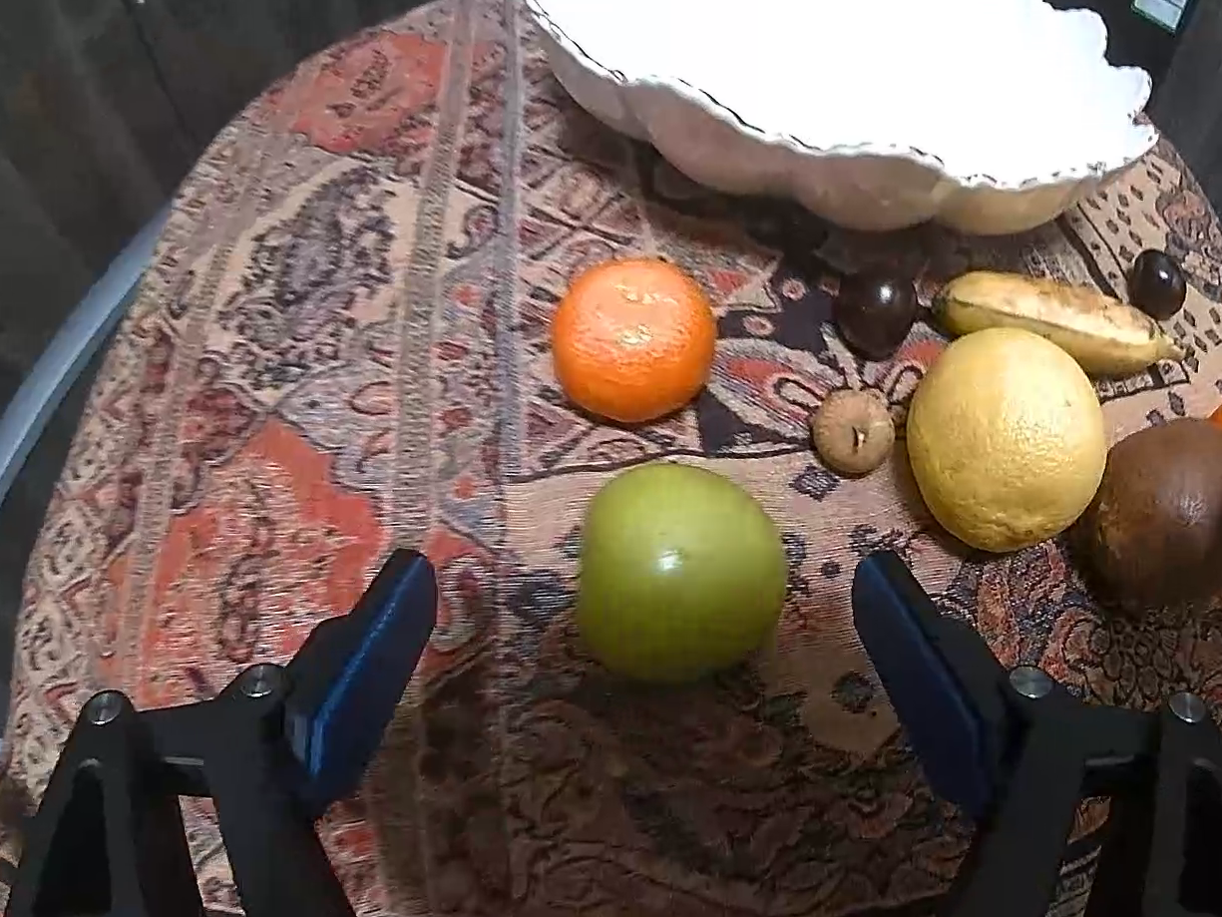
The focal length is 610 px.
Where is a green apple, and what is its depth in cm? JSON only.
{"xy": [682, 574], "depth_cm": 11.3}
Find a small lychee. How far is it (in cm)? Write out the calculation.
Location: (851, 433)
Edge pixels: (852, 388), (852, 476)
Apparent size = 476 - 388 = 88 px
True size ≈ 2.4 cm
Depth = focal length × true size / apparent size = 610 × 2.4 / 88 = 16.6 cm
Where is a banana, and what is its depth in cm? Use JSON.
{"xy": [1052, 320], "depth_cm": 16.7}
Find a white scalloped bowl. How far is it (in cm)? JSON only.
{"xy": [851, 44], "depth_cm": 27.8}
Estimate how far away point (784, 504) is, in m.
0.162
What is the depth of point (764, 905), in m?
0.104
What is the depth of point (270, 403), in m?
0.181
